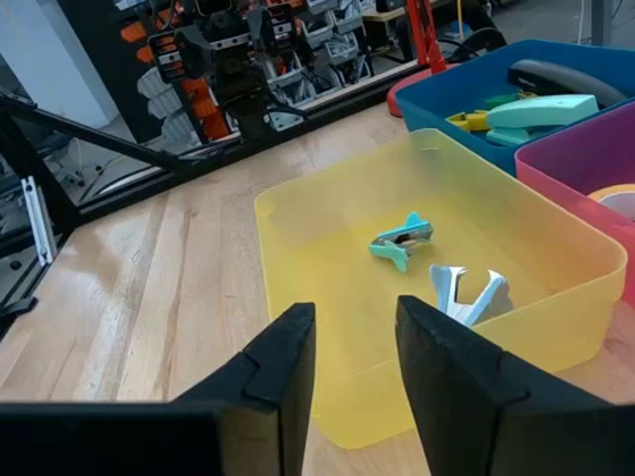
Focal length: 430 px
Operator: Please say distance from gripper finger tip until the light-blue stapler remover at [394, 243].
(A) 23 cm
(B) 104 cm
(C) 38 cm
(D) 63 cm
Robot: A
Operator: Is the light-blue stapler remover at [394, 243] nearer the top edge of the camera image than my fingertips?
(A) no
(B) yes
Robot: B
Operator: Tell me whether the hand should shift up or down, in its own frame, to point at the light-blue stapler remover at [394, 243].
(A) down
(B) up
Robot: A
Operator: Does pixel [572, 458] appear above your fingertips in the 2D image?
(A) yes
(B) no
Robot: B
